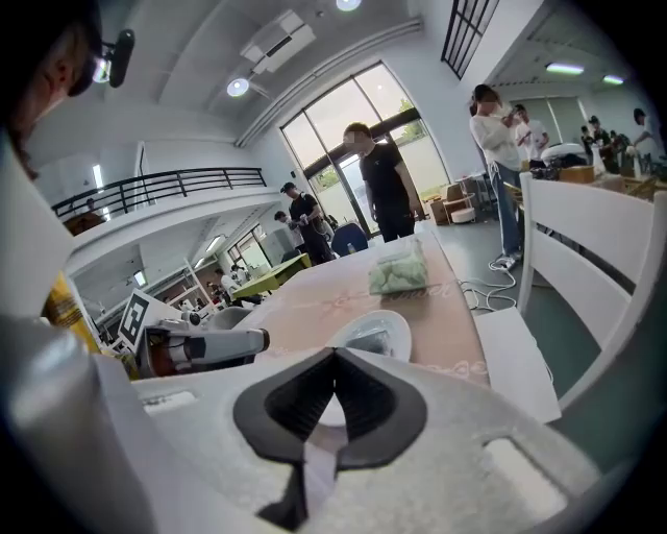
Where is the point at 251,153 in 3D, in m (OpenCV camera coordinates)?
(-2.771, -3.775, 4.198)

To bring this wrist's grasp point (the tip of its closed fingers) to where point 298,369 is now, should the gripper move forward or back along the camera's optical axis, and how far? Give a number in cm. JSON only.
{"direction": "back", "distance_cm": 3.3}

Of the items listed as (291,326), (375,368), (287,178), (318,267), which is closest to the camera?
(375,368)

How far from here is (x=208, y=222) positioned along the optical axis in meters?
3.577

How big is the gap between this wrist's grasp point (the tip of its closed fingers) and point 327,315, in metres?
0.234

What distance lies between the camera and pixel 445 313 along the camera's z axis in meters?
0.191

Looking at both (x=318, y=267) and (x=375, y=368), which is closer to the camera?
(x=375, y=368)

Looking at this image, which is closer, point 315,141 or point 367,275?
point 367,275

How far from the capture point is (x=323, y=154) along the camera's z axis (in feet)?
12.394

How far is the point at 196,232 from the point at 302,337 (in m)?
5.111

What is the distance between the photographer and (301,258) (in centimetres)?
200.5

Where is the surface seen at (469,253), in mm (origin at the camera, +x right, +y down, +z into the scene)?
(1626, -166, 1571)

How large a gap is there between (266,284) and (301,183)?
371.8cm

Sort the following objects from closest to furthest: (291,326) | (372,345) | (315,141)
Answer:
1. (372,345)
2. (291,326)
3. (315,141)

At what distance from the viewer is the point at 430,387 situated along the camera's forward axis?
0.053 m

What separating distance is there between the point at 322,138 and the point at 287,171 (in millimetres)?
1406

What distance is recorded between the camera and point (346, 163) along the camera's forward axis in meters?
3.704

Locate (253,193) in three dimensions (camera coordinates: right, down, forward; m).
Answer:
(-2.322, -2.114, 3.958)

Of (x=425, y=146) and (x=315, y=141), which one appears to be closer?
(x=425, y=146)

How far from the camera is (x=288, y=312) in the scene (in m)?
0.445

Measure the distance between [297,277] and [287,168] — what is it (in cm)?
468.5

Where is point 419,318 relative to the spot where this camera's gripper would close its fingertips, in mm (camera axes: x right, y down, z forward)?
(130, 22, 103)

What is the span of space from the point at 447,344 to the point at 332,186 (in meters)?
4.610

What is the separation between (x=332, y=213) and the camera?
14.593 feet

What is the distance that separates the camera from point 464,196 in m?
2.508

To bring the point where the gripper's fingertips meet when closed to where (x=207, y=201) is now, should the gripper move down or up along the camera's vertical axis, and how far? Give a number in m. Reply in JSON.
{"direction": "up", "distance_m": 1.563}

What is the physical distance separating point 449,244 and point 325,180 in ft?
11.659
